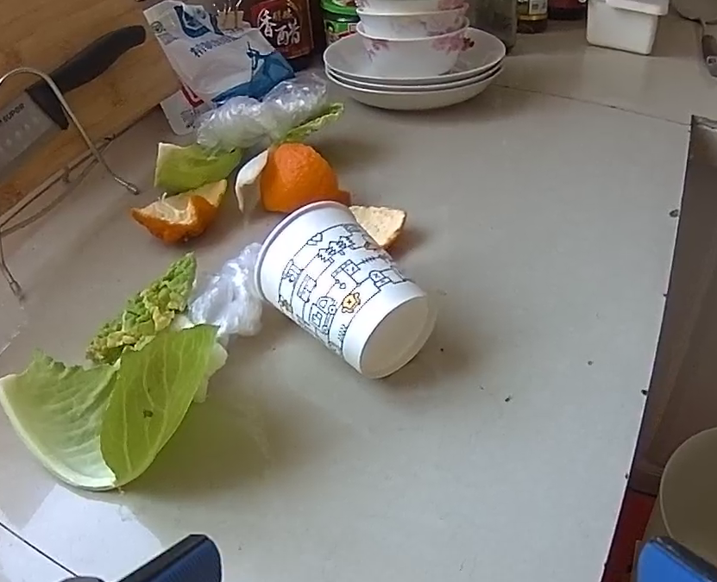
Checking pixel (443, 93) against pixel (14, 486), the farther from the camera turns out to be pixel (443, 93).
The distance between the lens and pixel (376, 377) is thirty-five centimetres.
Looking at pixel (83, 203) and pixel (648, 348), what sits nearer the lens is pixel (648, 348).
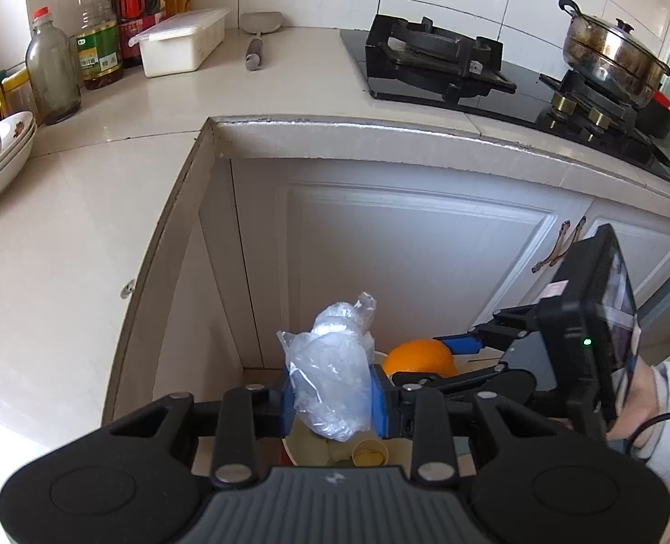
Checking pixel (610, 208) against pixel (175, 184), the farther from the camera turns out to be pixel (610, 208).
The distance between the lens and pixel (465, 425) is nine centimetres.
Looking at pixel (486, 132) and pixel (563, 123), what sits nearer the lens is pixel (486, 132).
